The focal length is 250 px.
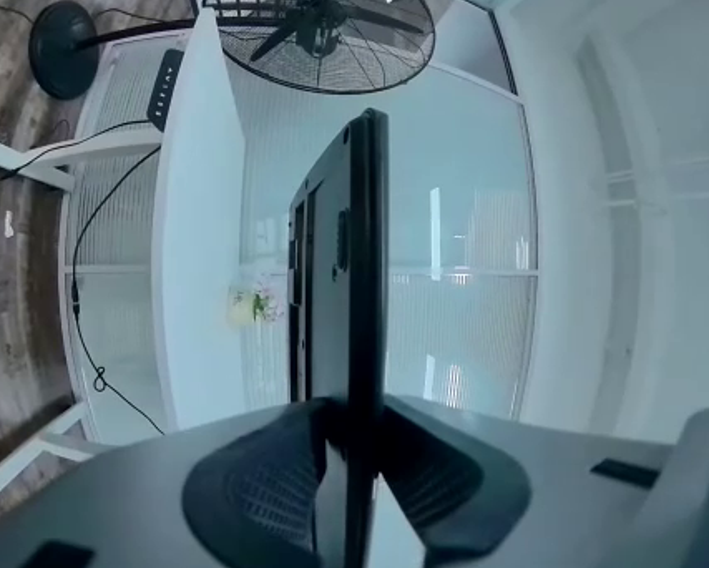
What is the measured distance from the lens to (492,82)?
1.107 metres

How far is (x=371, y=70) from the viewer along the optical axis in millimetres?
594

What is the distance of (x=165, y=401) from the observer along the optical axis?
0.267 metres

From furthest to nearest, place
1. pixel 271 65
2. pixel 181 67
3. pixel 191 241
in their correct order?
pixel 271 65
pixel 191 241
pixel 181 67

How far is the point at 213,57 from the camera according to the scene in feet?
1.006

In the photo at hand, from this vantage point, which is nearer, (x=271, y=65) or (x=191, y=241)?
(x=191, y=241)

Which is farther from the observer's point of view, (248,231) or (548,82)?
(548,82)

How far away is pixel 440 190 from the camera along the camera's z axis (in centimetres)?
101.8

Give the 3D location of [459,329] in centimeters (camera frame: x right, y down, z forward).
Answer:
(47.7, 21.1, 108.8)

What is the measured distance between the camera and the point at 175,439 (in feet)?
0.201

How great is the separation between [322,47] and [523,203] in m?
1.188

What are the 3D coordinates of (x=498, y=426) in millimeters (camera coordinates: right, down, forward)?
(48, 48, 72)

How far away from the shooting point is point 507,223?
1125mm

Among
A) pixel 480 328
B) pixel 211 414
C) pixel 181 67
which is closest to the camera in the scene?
pixel 181 67

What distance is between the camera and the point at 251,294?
665 mm

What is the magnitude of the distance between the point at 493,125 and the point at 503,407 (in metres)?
1.536

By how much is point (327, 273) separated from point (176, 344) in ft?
1.032

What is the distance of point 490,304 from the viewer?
1132 mm

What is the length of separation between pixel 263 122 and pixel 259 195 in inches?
11.75

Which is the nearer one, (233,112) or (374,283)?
(374,283)

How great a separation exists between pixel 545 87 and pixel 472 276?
1.493m

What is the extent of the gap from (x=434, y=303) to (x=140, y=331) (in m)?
1.158

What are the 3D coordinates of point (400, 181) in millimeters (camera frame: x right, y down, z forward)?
(193, -419, 969)
